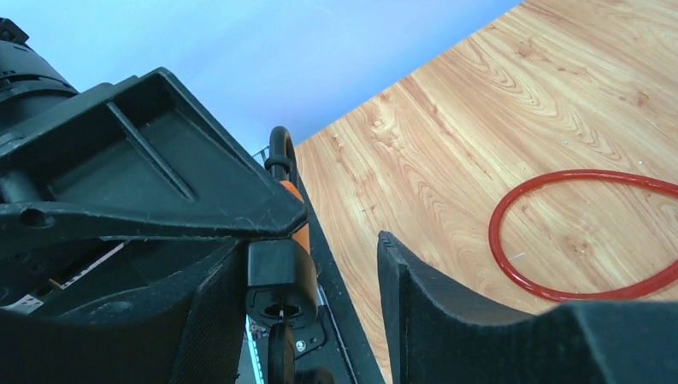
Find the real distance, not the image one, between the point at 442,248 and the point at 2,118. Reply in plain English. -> A string stretched from the point at 442,248 to the point at 2,118 would measure 45.3cm.
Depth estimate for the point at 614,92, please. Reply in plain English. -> From the lens, the point at 614,92 is about 50.3cm away.
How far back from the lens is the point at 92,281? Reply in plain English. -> From the lens, the point at 92,281 is about 15.4cm away.
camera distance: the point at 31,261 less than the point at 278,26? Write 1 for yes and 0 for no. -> 1
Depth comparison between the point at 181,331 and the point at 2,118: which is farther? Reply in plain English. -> Looking at the point at 181,331 and the point at 2,118, the one further back is the point at 2,118.
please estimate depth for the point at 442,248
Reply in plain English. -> The camera is separated from the point at 442,248 by 49.1cm.
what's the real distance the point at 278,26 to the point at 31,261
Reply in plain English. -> Measured point to point, the point at 278,26 and the point at 31,261 are 52.8cm apart.
